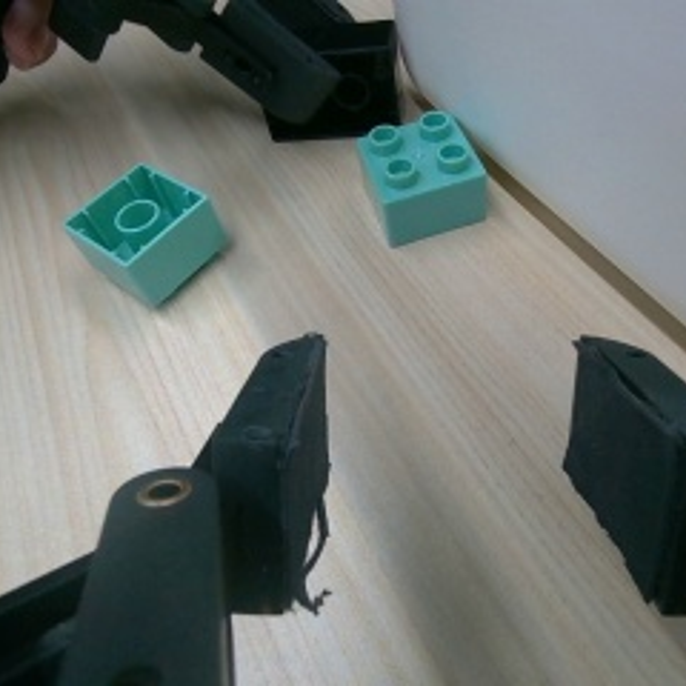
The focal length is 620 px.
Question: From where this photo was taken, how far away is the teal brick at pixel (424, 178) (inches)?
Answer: 7.1 inches

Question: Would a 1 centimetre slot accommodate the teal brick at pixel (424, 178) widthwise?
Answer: no

